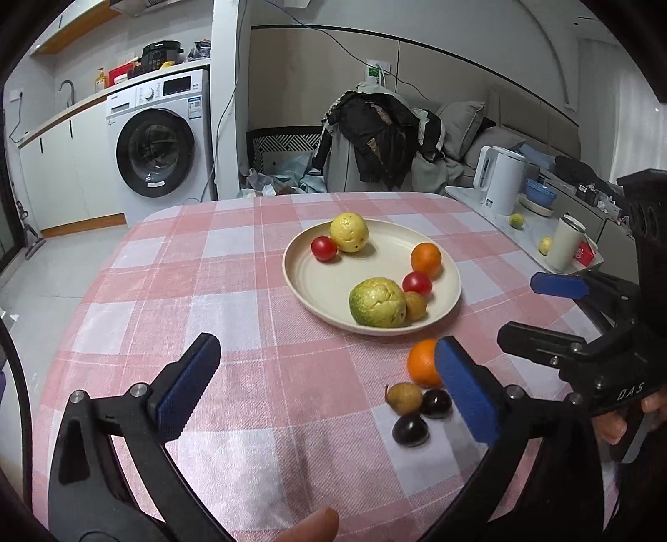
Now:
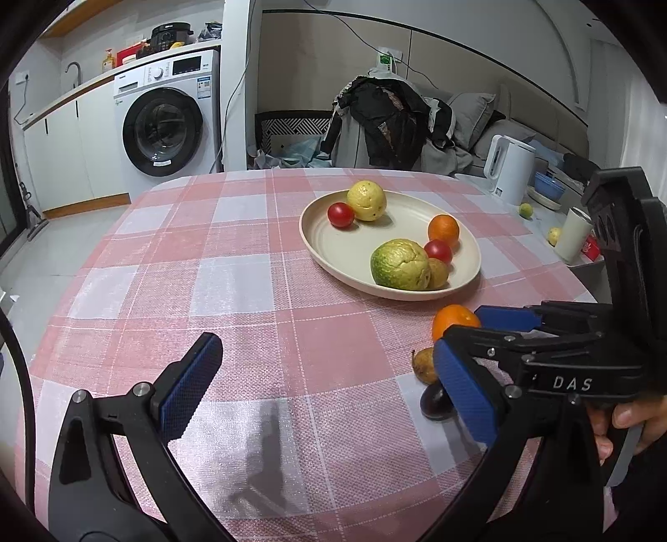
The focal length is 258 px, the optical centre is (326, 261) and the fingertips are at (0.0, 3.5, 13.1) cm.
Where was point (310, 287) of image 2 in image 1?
[294, 324]
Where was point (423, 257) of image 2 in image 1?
[398, 295]
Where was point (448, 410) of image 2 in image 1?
[417, 439]
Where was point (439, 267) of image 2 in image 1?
[416, 301]
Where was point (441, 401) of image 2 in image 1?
[411, 431]
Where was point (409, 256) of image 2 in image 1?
[384, 296]
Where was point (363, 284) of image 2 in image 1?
[341, 323]
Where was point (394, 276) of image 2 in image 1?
[369, 316]
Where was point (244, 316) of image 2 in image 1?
[234, 353]
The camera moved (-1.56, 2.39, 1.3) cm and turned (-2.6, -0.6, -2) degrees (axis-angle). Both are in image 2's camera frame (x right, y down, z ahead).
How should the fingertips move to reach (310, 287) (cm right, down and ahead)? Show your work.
Same point in image 1: (294, 324)
Lens distortion: small
Without the rotation = (294, 324) rotated by (2.6, 0.6, 2) degrees = (295, 311)
Disparity in y = 311 − 287 = 24 px
Pixels from centre = 311 − 261 = 50 px
Depth = (focal length × move down − pixels from centre × move ahead) / disparity = (258 × 2.39 − 50 × 1.3) / 24 = (616.62 − 65) / 24 = 551.62 / 24 = 23.0 cm
Right of the camera = (x − centre x) × depth / focal length = (310 − 326) × 23.0 / 258 = -1.4 cm
Down from the camera = (y − centre y) × depth / focal length = (287 − 261) × 23.0 / 258 = 2.3 cm
From the fingertips = (right, down, depth) − fingertips = (-1.4, 2.3, 23.0) − (0.0, 3.5, 13.1) = (-1.4, -1.2, 9.9) cm
Between the fingers? no
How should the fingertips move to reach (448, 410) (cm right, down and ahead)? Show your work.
Same point in image 1: (417, 439)
Lens distortion: too large to triangulate
Depth by eye ≈ 12.2 cm
Right of the camera ≈ 7.3 cm
Down from the camera ≈ 9.0 cm
From the fingertips = (right, down, depth) − fingertips = (7.3, 9.0, 12.2) − (0.0, 3.5, 13.1) = (7.3, 5.5, -0.9) cm
Between the fingers? no
